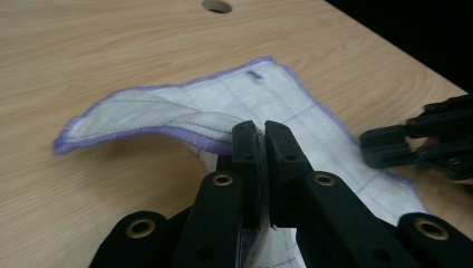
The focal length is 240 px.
Looking at this photo, is the cloth seen at (x=168, y=110) or the spot at pixel (x=272, y=160) farther from where the picture was taken?
cloth seen at (x=168, y=110)
how far apart the cloth seen at (x=168, y=110) and the spot at pixel (x=365, y=219)
In centimeters, please. Just the number.
13.4
what is distance of the spot at pixel (x=156, y=185) to the camera
In centimeters, please. Just the number.
18.8
Tell me how far into the scene the spot at pixel (x=399, y=111) sits, measured from the camera. In centimeters, please. Just the number.
31.2
The spot at pixel (x=397, y=82) — depth, in centimeters? Just the number.
35.6
When you look at this picture and think about how far things are from the camera, which would you say is nearer, the spot at pixel (x=365, y=219) or the spot at pixel (x=322, y=82)?
spot at pixel (x=365, y=219)
